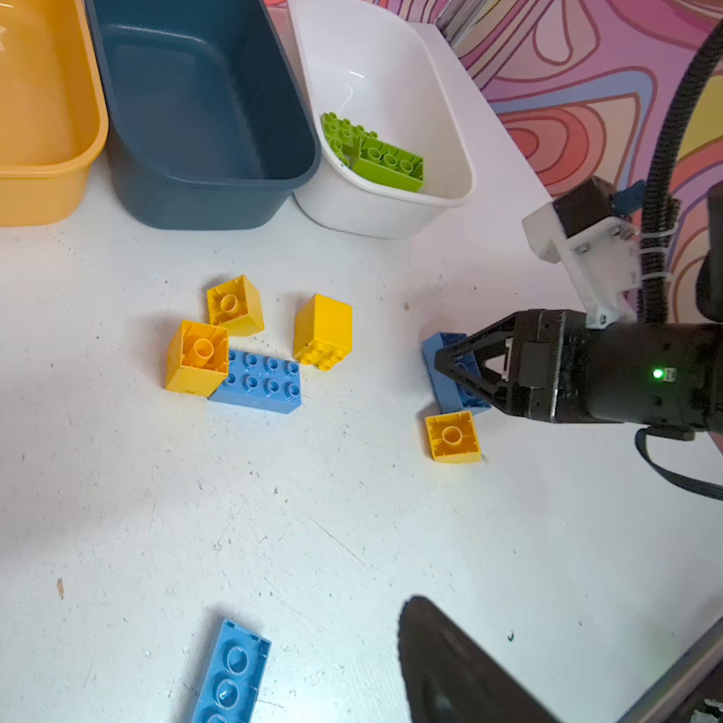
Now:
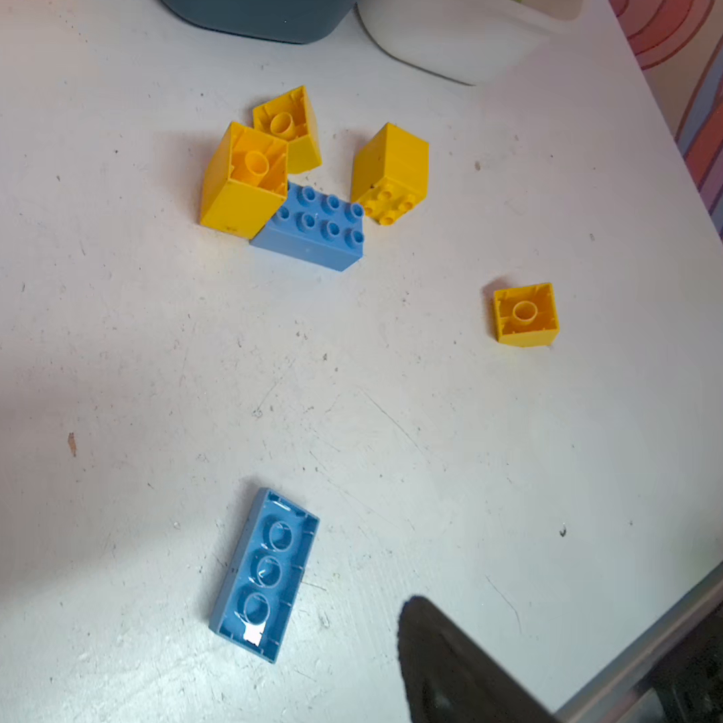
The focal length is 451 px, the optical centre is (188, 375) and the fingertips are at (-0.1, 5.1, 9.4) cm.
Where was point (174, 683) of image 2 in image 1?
out of view
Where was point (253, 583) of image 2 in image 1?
[215, 705]
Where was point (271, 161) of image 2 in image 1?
[214, 344]
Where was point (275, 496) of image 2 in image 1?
[232, 623]
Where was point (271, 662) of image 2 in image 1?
out of view
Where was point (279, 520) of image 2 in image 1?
[236, 645]
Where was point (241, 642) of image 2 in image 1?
out of view
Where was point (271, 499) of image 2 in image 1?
[228, 626]
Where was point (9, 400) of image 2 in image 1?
[9, 554]
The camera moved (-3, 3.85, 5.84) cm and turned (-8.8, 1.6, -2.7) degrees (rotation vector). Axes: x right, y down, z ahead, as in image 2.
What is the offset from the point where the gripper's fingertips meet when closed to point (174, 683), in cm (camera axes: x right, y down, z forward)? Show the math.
In image 1: out of view, so can't triangulate
Estimated depth ≈ 19.5 cm
Right of the camera ≈ -0.6 cm
Down from the camera ≈ 12.5 cm
From the fingertips = (right, down, depth) − fingertips = (-0.6, 12.5, 19.5) − (-0.1, 5.1, 9.4) = (-0.5, 7.4, 10.1) cm
Between the fingers? no
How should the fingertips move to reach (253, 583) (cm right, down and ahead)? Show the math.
In image 1: (215, 705)
Lens distortion: small
With the camera's turn undone = (215, 705) rotated by (8.8, -1.6, 2.7) degrees = (188, 609)
Disparity in x = 188 − 253 = -65 px
Pixels from centre = 188 − 188 = 0 px
Depth = (focal length × move right − pixels from centre × move ahead) ÷ disparity = (451 × (-3) − 0 × 5.84) ÷ (-65) = (-1353 − 0) ÷ (-65) = -1353 ÷ (-65) = 20.8 cm
Right of the camera ≈ 3.0 cm
Down from the camera ≈ 9.0 cm
From the fingertips = (right, down, depth) − fingertips = (3.0, 9.0, 20.8) − (-0.1, 5.1, 9.4) = (3.1, 3.9, 11.4) cm
Between the fingers? no
